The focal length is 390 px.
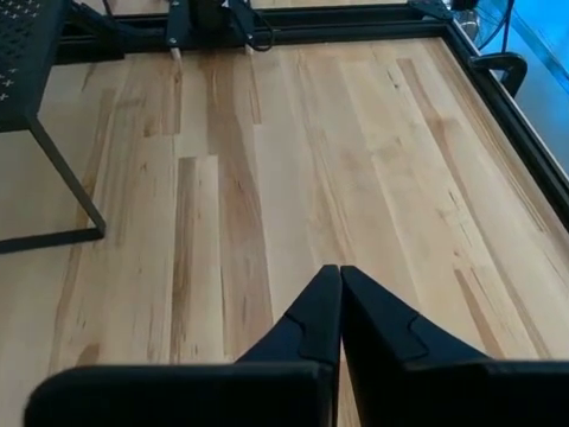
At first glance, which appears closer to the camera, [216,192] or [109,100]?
[216,192]

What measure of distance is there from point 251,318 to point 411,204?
0.21 m

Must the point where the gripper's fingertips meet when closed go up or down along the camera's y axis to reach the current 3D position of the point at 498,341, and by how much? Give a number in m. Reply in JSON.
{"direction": "down", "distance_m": 0.093}

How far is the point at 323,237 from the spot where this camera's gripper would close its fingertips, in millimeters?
281

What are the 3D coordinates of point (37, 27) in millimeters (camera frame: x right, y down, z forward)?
(-205, -155, 329)

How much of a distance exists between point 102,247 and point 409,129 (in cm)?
37.7

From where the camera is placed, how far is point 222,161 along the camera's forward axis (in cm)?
44.9

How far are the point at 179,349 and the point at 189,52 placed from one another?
0.43m

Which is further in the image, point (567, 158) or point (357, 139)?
point (567, 158)

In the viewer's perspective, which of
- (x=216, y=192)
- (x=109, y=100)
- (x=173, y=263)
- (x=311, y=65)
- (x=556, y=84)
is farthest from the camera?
(x=556, y=84)

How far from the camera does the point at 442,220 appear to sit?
1.310 ft

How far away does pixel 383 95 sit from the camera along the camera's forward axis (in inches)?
20.51

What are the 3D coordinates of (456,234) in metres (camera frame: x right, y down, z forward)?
(0.180, 0.022, 0.389)

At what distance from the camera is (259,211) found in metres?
0.41

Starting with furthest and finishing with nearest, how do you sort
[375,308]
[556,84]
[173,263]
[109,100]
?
[556,84] → [109,100] → [173,263] → [375,308]

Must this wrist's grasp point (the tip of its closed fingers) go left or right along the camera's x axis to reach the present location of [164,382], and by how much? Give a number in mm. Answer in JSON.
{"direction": "left", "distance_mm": 28}

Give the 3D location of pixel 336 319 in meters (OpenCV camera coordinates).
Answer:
(0.010, 0.020, 0.072)

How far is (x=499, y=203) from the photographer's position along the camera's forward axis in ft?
1.35

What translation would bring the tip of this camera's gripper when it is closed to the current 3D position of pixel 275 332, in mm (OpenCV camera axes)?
(-18, 2, -41)

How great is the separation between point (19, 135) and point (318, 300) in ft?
1.71

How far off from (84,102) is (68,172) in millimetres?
228

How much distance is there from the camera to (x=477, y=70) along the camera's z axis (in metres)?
0.53

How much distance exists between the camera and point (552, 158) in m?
0.43

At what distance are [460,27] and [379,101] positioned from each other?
22.1 cm

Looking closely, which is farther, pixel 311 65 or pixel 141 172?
pixel 311 65

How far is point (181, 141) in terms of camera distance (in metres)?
0.47

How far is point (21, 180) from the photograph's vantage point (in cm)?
43.3
